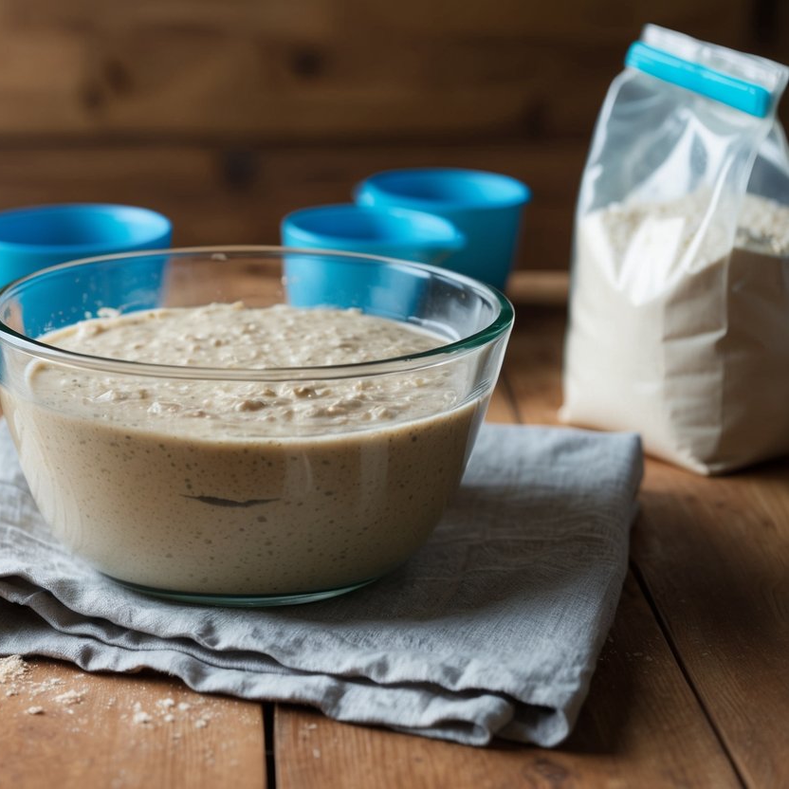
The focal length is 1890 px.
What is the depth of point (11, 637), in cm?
72.7
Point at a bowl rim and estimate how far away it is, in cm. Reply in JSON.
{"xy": [259, 374], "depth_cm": 67.9}
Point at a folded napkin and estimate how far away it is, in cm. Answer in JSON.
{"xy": [356, 647], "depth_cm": 70.5}
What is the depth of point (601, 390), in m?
0.932
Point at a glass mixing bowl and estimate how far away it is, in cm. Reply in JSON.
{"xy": [242, 422], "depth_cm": 70.7}
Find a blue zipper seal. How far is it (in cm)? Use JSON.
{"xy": [701, 80], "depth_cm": 90.3}
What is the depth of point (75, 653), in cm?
71.3
